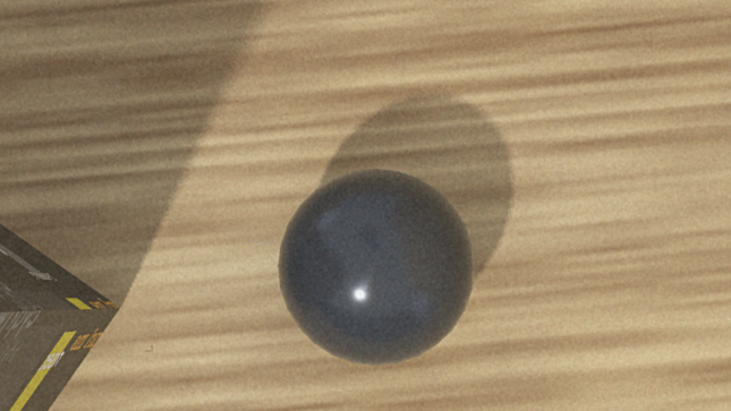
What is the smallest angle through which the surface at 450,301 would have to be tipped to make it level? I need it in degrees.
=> 54
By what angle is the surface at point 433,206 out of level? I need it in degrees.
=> 55
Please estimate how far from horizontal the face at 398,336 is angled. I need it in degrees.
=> 49
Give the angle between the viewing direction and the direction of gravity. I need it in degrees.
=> 4
